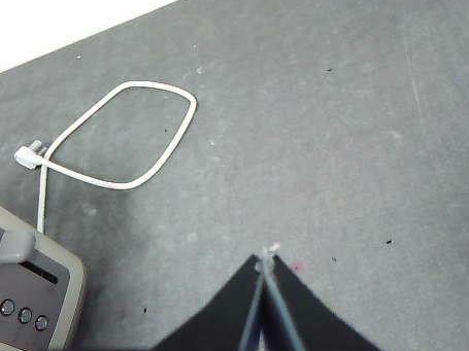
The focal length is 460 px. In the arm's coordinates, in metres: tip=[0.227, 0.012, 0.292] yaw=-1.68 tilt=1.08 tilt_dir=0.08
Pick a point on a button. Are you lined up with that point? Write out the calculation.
Button: pixel (7, 307)
Where the gripper would land, going straight down: below the picture
Error right in the picture ≈ -0.280 m
Error up in the picture ≈ 0.087 m
Picture right, in the arm's axes = (cos(yaw), sin(yaw)) = (cos(-1.68), sin(-1.68)) = (-0.109, -0.994)
Picture up, in the arm's axes = (-sin(yaw), cos(yaw)) = (0.994, -0.109)
Move = error right × picture right + error up × picture up = -0.280 × (-0.109, -0.994) + 0.087 × (0.994, -0.109) = (0.117, 0.269) m
Target = tip + move = (0.227, 0.012) + (0.117, 0.269) = (0.344, 0.281) m
Distance to move = √(0.117² + 0.269²) = 0.293 m
Lined up (within 0.02 m)? 0.293 ≥ 0.02, so no
